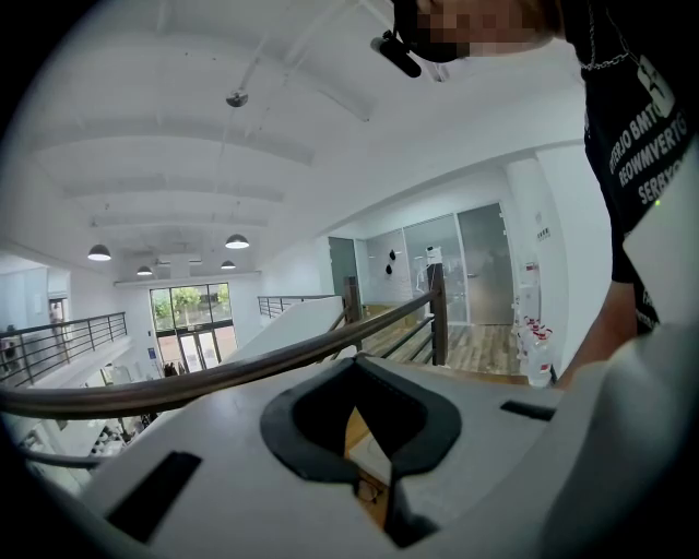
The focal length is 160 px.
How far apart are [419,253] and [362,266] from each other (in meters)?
1.72

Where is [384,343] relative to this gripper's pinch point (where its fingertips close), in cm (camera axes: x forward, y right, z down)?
(308.7, 66.2, 127.9)

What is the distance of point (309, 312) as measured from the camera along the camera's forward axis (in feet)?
7.46

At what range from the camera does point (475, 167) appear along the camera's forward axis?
128.6 cm

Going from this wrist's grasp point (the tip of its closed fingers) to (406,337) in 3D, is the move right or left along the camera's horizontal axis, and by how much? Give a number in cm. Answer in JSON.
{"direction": "right", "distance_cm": 36.9}

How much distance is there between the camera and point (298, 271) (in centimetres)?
430.0

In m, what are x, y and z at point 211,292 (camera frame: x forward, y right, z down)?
(5.395, -5.581, 0.560)

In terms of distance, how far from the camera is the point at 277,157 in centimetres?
277.9

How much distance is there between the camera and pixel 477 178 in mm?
2527

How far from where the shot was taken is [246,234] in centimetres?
556.0

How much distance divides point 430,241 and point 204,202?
5931 millimetres

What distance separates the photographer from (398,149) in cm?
177.6

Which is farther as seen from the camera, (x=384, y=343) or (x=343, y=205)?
(x=384, y=343)

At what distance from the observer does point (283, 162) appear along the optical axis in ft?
9.67

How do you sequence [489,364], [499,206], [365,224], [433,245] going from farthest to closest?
[365,224]
[433,245]
[499,206]
[489,364]

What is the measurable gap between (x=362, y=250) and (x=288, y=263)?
7.278ft

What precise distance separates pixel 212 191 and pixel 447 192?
213.06 inches

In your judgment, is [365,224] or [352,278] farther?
[365,224]

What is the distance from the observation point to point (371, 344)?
3.16 meters

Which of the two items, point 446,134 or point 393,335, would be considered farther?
point 393,335

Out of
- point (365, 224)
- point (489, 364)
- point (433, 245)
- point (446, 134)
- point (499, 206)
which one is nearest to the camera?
point (446, 134)

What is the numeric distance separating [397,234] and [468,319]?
2751 mm

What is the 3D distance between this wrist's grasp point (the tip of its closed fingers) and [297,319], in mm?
2199

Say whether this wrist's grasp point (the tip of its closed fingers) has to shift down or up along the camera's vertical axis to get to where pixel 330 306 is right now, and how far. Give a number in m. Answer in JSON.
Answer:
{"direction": "down", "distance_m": 0.393}

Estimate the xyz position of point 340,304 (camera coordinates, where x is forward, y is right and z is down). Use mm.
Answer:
(2743, -197, 439)

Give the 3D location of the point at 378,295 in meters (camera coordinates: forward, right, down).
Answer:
(4.873, 0.789, 0.519)

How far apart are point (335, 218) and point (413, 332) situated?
2226 millimetres
